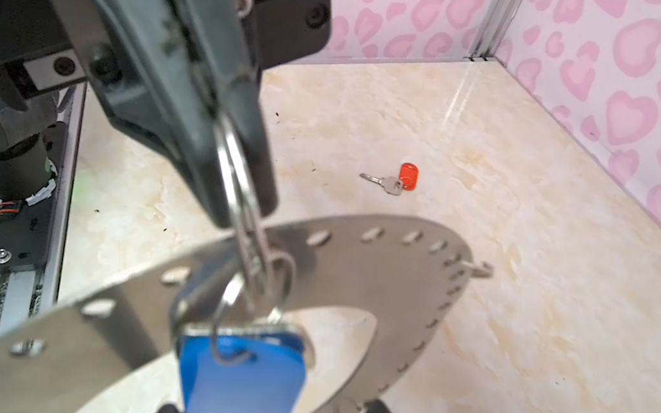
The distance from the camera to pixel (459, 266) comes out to 4.0 inches.
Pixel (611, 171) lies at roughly 27.5 inches from the camera.
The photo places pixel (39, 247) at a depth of 15.0 inches.
